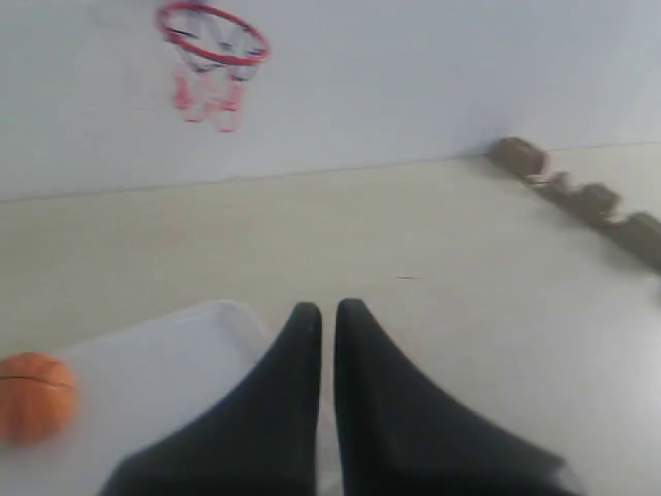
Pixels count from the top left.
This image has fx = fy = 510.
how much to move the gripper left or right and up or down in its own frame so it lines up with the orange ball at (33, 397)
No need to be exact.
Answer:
Shift 8in left and 6in down.
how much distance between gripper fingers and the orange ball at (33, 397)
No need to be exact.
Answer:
It measures 12in.
